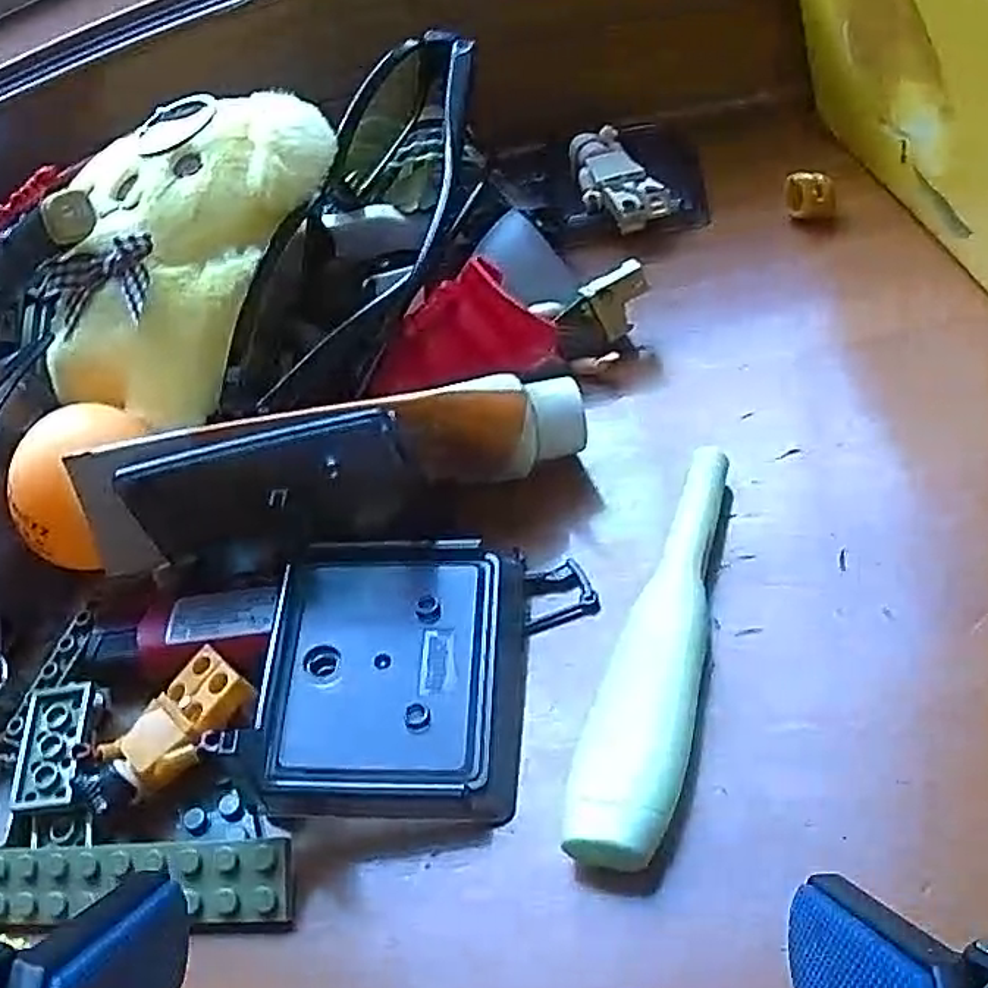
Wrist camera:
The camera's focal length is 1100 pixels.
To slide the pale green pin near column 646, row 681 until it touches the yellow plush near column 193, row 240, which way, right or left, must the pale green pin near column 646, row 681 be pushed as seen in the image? Left.
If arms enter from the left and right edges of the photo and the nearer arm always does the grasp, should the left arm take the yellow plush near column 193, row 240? Yes.
